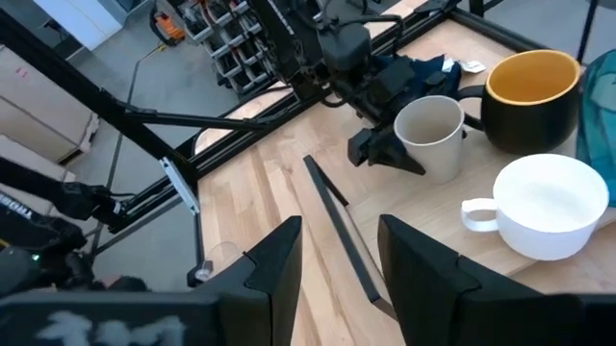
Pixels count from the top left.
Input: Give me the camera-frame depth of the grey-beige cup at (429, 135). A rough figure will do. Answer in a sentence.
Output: The distance from the camera to the grey-beige cup at (429, 135) is 43 centimetres.
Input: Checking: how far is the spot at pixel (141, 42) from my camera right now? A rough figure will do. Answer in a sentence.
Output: The camera sees the spot at pixel (141, 42) at a depth of 485 centimetres.
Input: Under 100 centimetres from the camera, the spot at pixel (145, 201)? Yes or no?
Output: yes
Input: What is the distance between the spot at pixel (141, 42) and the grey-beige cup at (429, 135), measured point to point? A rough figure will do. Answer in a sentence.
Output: The segment joining the spot at pixel (141, 42) and the grey-beige cup at (429, 135) has a length of 561 centimetres.
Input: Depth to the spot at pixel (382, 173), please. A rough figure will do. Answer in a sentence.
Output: Seen from the camera, the spot at pixel (382, 173) lies at a depth of 55 centimetres.
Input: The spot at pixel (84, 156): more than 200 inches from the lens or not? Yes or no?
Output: no
